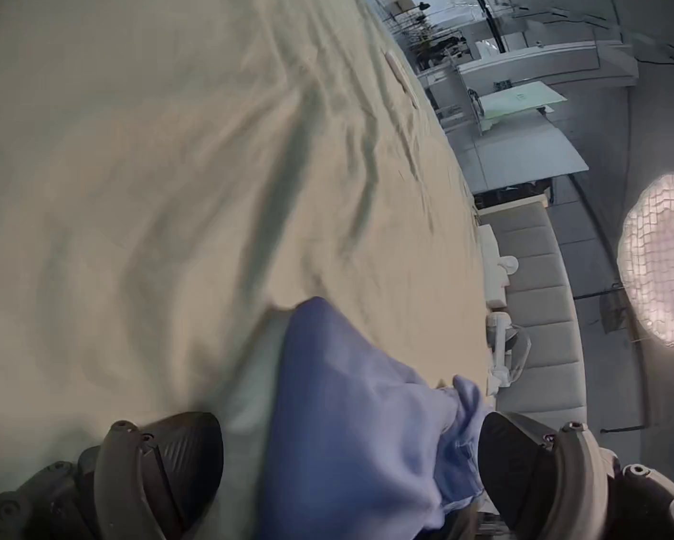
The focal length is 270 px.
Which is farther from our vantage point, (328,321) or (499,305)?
(499,305)

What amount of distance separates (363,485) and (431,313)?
26.0cm

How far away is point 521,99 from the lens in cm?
291.0

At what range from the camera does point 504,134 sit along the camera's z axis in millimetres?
3054

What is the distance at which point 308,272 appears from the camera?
14.7cm

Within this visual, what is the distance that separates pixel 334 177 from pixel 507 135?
4.071 metres

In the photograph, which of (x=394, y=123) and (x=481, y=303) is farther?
(x=481, y=303)

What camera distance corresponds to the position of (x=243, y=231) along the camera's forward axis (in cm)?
11.7

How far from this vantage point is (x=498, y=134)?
122.99 inches

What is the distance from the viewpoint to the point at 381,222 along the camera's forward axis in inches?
9.45

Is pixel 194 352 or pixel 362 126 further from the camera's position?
pixel 362 126

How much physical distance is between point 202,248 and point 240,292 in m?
0.024

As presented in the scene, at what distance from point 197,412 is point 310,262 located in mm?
95

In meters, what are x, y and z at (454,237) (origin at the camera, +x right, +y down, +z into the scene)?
(0.257, -0.075, 0.556)

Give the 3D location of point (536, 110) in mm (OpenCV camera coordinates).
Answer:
(3021, -2584, 2990)

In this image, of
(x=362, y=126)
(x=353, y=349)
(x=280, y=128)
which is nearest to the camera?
(x=353, y=349)

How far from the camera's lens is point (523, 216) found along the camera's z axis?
109.9cm

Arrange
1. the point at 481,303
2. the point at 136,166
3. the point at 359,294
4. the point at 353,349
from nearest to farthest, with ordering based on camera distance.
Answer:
the point at 136,166 < the point at 353,349 < the point at 359,294 < the point at 481,303

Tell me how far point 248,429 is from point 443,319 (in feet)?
1.043

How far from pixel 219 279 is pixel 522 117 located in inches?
185.75

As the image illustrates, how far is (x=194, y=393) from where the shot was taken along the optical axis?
80mm

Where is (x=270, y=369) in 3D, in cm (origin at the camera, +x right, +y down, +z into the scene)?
(-2.8, 4.1, 10.7)

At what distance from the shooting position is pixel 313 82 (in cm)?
19.7
